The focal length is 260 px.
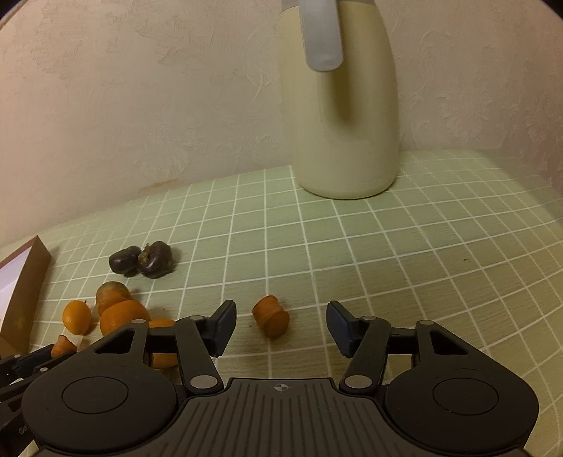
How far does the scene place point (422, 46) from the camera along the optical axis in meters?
0.276

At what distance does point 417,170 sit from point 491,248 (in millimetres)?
164

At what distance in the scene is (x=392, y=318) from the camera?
0.171m

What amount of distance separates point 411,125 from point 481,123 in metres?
0.166

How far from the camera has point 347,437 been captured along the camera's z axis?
1.56 inches

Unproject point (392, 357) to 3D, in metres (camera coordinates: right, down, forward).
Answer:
(0.071, 0.074, 0.146)

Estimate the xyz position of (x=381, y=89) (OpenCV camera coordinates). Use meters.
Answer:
(0.096, -0.147, 0.209)

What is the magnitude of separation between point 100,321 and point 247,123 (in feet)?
1.044

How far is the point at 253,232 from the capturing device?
270mm

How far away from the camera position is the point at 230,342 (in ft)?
0.582

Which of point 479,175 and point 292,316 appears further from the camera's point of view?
point 479,175

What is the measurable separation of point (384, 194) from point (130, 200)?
0.412m

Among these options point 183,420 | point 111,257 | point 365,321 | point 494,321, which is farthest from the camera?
point 111,257

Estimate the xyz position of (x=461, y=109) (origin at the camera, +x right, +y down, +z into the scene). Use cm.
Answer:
(31.7, -23.3, 33.9)

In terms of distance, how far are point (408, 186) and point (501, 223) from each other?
4.96 inches

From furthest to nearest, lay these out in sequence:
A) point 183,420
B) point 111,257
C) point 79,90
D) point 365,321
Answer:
1. point 79,90
2. point 111,257
3. point 365,321
4. point 183,420

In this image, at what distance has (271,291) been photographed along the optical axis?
209mm

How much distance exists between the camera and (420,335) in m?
0.076

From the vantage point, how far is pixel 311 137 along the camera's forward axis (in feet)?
0.833

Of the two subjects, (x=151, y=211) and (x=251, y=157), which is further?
(x=251, y=157)

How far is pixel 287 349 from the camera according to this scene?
168 mm

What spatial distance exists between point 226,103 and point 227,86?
0.026 m

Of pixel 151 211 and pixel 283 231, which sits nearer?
pixel 283 231
